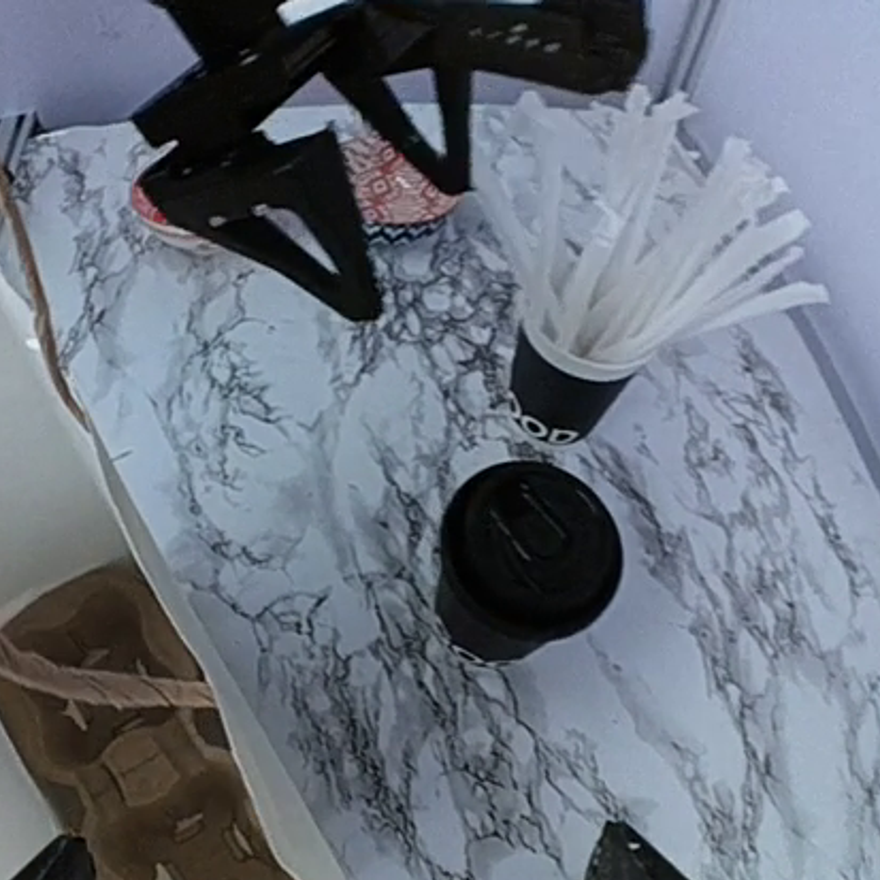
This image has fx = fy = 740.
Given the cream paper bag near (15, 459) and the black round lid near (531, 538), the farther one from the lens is the black round lid.
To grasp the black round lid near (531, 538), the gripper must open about 8.4 cm.
